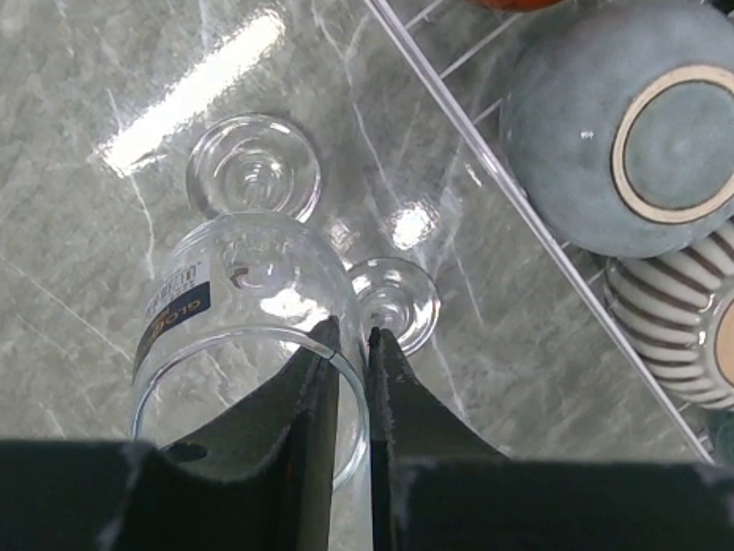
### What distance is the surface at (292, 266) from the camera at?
Estimated at 15.8 cm.

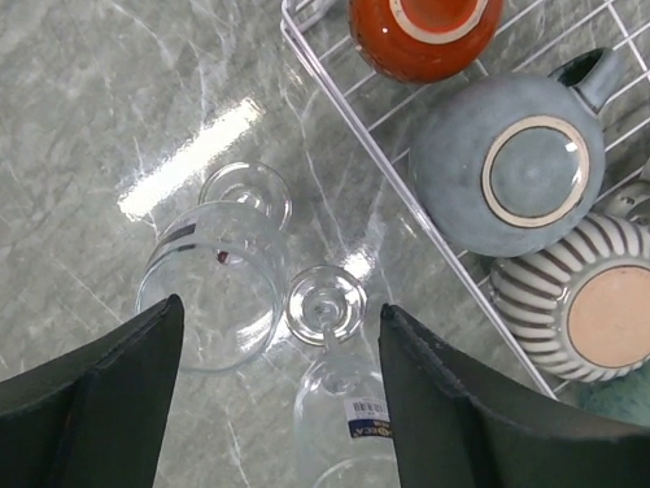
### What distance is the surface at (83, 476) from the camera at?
Estimated at 8.1 cm.

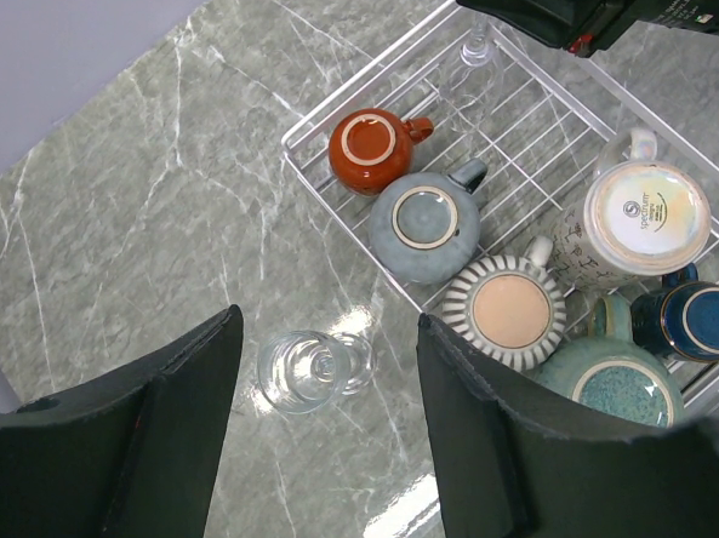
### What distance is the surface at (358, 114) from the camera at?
Estimated at 45.0 cm.

